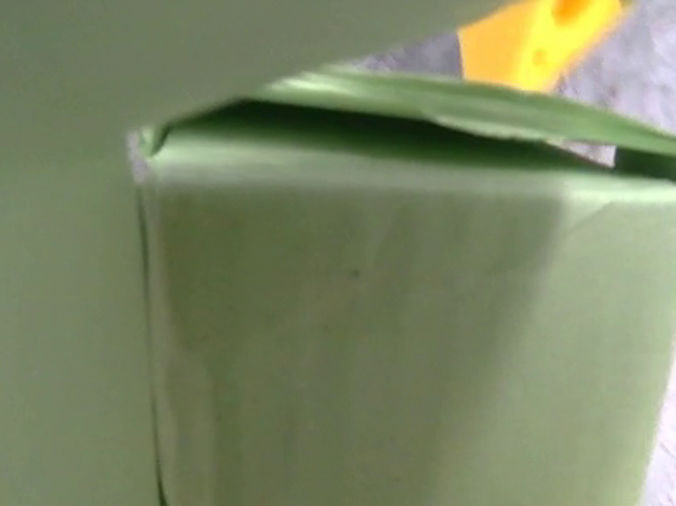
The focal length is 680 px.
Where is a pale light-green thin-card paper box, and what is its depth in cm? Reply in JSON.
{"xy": [418, 305], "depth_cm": 4.8}
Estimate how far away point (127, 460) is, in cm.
4.9
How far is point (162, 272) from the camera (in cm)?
4.4
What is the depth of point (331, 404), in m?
0.05
